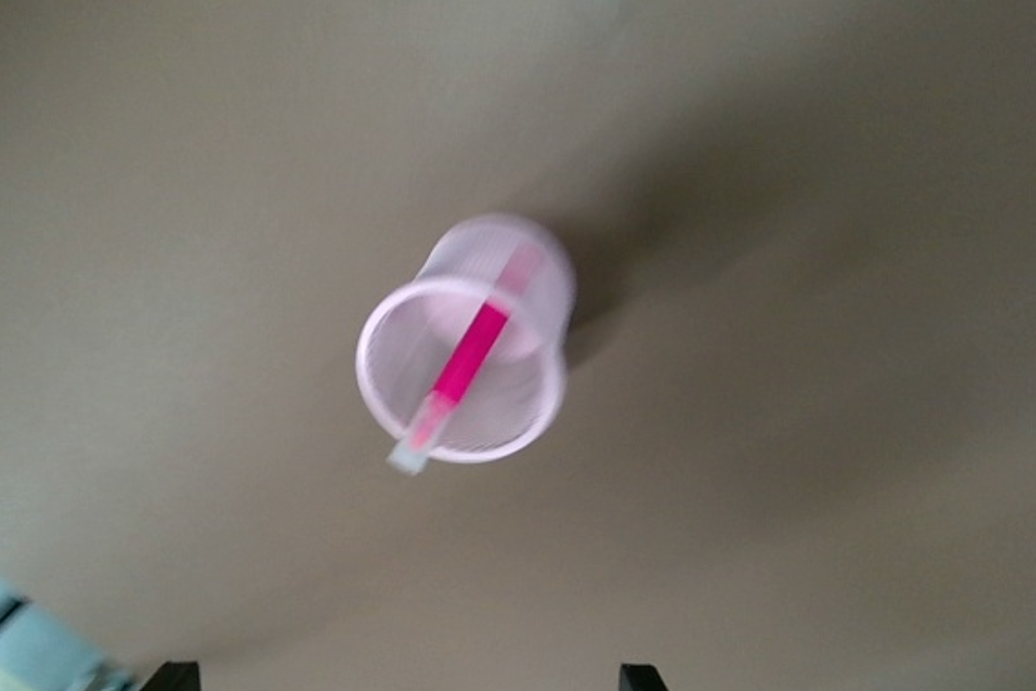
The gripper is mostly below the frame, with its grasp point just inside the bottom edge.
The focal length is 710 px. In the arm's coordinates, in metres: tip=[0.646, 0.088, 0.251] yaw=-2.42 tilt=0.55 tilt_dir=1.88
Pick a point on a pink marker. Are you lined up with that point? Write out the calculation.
Pink marker: at (486, 327)
Going straight down, the gripper lands at: (549, 267)
Gap right in the image ≈ -0.024 m
Gap up in the image ≈ -0.012 m
Image right, in the arm's axes = (cos(yaw), sin(yaw)) = (cos(-2.42), sin(-2.42)) = (-0.751, -0.661)
Image up, in the arm's axes = (-sin(yaw), cos(yaw)) = (0.661, -0.751)
Move = gap right · image right + gap up · image up = -0.024 · (-0.751, -0.661) + (-0.012) · (0.661, -0.751) = (0.010, 0.025) m
Goal = tip + move = (0.646, 0.088) + (0.010, 0.025) = (0.656, 0.113) m
Length of the move = √(0.010² + 0.025²) = 0.027 m
Lined up (within 0.02 m)? 0.027 ≥ 0.02, so no
